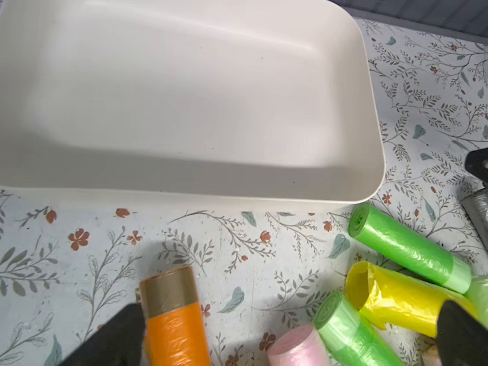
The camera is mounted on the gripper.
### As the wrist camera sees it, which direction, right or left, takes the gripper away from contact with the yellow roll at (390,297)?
Left

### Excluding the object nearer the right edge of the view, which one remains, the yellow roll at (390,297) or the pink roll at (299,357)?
The pink roll

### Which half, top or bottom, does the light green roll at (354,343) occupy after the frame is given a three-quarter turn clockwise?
Top

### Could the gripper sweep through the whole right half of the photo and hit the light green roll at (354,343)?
Yes

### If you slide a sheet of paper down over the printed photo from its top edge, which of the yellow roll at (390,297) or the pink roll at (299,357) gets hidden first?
The yellow roll

